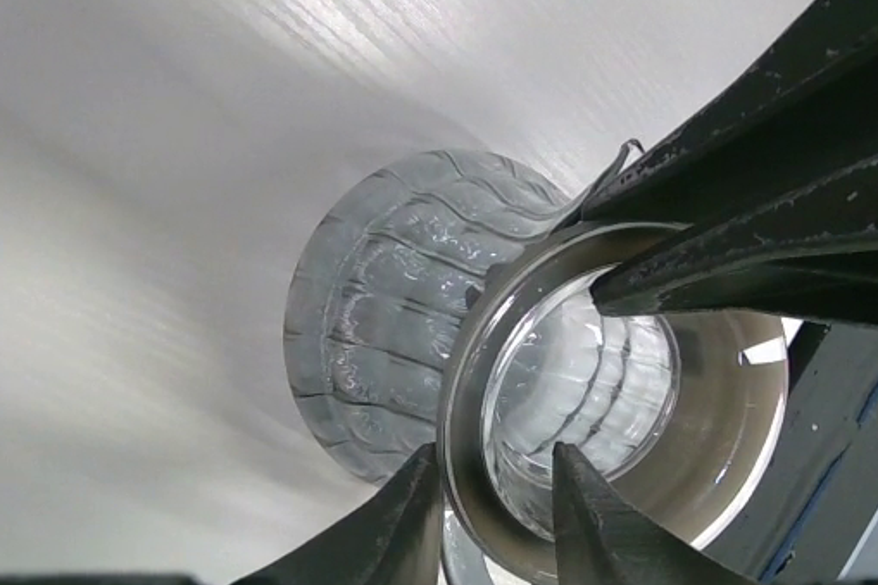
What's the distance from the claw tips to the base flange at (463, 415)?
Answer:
0.9 in
